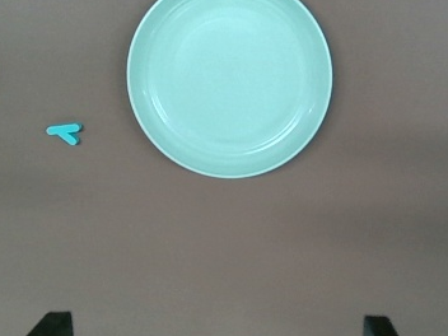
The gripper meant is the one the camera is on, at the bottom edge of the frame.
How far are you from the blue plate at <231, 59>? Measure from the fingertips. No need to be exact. approximately 36 cm
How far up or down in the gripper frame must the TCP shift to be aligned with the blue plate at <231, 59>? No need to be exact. up 11 cm
